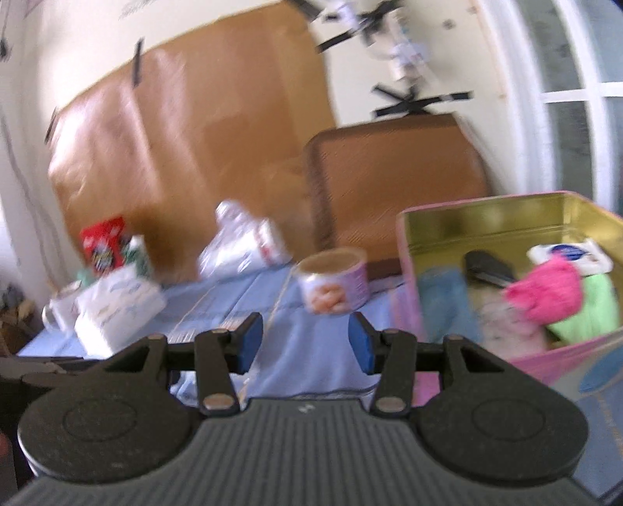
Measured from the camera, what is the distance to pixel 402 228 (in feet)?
1.118

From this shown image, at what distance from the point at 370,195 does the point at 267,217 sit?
0.716 feet

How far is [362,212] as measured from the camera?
53.4 centimetres

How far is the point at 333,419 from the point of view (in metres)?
0.051

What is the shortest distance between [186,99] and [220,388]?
62.2cm

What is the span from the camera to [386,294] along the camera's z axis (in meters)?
0.344

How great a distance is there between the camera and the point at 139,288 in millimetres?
435

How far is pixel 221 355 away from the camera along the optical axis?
7.6 centimetres

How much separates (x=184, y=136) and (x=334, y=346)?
0.522 metres

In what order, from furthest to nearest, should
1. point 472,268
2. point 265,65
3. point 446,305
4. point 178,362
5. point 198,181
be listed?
point 198,181 > point 265,65 > point 472,268 > point 446,305 > point 178,362

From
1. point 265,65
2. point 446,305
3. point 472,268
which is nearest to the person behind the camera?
point 446,305

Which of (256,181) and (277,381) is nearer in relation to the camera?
(277,381)

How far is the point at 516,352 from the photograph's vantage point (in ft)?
0.597

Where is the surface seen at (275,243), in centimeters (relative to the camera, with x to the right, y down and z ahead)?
(-5.3, -0.7, 51.2)

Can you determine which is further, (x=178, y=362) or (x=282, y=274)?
(x=282, y=274)

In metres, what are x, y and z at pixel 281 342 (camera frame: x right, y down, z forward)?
(-0.026, 0.104, 0.305)

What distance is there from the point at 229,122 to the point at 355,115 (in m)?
0.255

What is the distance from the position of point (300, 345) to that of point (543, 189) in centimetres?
64.0

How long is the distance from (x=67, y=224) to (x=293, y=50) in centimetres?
73.5

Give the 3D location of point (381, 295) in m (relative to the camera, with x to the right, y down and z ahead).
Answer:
(0.095, 0.059, 0.345)

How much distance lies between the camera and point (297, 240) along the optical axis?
1.954ft

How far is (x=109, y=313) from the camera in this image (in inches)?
14.22

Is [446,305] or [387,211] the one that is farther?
[387,211]
